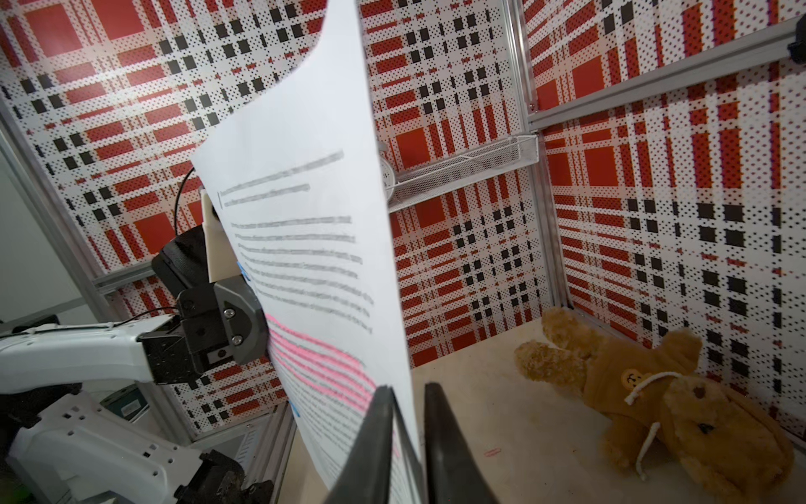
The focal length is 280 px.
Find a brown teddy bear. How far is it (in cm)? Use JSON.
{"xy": [731, 447], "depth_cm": 31.4}
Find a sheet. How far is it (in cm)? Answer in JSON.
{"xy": [286, 163], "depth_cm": 10.2}
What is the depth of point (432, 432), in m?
0.064
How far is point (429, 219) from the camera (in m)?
0.708
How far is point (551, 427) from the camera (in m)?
0.472
